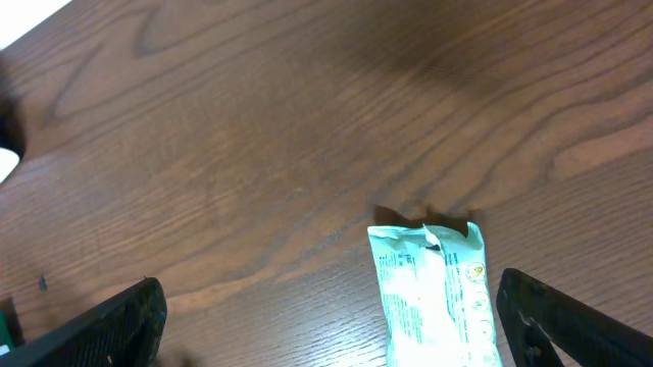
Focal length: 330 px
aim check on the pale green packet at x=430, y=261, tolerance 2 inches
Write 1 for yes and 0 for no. 0
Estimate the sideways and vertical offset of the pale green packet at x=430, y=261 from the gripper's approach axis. 2.7 inches right and 2.6 inches down
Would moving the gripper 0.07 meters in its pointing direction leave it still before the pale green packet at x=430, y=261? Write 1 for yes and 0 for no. 1
